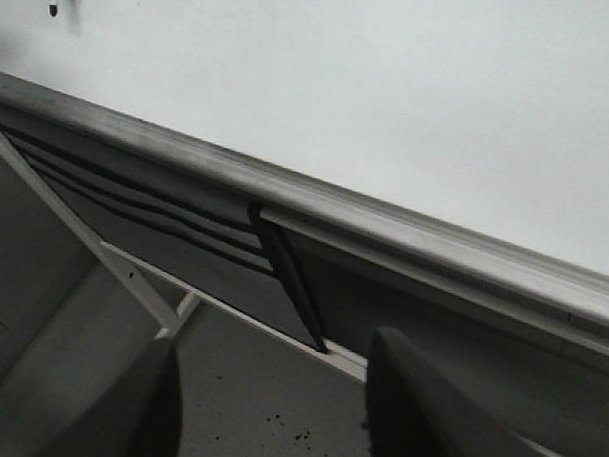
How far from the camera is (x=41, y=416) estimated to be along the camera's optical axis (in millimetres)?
1209

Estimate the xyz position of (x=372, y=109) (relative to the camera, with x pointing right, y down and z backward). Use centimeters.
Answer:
(3.4, -5.9, -30.1)

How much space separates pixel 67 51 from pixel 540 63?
1.040 feet

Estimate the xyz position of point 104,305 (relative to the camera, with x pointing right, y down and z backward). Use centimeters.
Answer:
(-44.1, 17.0, -132.1)

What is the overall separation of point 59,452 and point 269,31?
0.278 m

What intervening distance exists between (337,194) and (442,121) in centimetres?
7.3

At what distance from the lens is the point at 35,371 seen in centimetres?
127.0

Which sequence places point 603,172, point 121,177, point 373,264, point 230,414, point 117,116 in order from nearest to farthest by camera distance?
point 603,172
point 117,116
point 373,264
point 121,177
point 230,414

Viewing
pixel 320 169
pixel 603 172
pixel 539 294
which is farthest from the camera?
pixel 320 169

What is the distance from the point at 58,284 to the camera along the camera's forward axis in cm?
128.5

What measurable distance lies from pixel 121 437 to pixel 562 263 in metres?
0.241

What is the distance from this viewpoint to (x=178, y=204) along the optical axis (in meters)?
0.551

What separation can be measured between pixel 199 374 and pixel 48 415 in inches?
12.46

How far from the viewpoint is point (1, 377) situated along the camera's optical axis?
4.059 feet

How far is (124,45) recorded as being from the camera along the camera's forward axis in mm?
384

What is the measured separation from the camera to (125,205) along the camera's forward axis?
652 mm

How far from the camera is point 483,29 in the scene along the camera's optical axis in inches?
10.10

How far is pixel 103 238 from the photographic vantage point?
88.2cm

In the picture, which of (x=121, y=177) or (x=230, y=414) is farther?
(x=230, y=414)

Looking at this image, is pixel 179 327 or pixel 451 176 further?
pixel 179 327

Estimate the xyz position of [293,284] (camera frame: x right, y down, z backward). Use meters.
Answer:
(-0.011, 0.054, -0.580)

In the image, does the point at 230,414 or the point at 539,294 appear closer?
the point at 539,294

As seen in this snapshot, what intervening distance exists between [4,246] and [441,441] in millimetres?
1225
